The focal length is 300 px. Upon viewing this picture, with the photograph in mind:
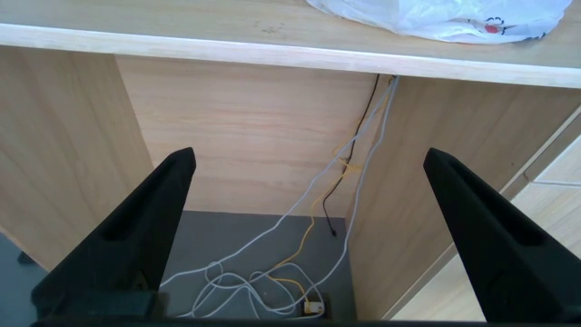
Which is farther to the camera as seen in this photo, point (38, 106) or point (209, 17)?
point (38, 106)

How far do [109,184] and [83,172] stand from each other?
10.4 cm

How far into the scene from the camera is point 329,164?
1.05 meters

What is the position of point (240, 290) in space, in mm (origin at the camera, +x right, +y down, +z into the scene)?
(-180, 394, 1065)

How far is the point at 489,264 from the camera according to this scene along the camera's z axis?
9.3 cm

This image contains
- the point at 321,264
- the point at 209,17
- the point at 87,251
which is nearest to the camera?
the point at 87,251

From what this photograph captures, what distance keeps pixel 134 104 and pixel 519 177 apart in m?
0.91

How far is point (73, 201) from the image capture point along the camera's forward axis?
0.67 meters

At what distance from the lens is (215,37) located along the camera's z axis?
26.4cm

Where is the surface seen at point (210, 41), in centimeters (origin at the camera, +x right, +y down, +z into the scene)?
(-7.0, -11.4, 25.9)

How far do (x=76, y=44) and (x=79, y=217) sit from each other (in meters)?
0.56

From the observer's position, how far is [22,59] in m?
0.52

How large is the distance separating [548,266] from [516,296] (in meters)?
0.01

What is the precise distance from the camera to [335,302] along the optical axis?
106.5 centimetres

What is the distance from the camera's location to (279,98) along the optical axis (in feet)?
2.83

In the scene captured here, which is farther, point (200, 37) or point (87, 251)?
point (200, 37)

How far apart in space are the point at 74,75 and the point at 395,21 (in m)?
0.66

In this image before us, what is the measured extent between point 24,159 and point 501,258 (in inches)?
27.63

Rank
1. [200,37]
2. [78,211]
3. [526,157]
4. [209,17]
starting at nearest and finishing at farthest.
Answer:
[200,37] → [209,17] → [526,157] → [78,211]

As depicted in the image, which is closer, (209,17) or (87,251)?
(87,251)

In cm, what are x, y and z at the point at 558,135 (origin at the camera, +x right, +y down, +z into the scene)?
(30.9, -4.8, 36.2)

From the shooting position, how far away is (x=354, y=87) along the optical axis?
0.84 meters

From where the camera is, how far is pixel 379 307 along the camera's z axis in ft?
2.84
